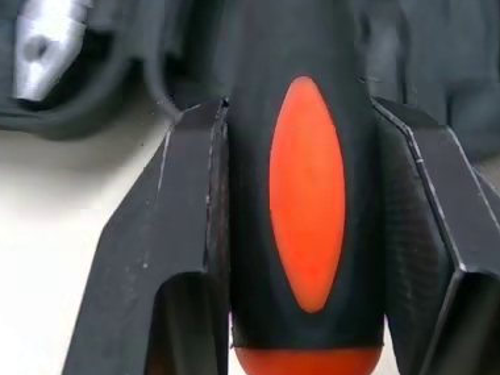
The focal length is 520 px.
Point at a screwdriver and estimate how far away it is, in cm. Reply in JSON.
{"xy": [308, 161], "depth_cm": 7.1}
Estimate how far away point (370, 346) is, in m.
0.070
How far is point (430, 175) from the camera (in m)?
0.064
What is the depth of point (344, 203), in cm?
7.0
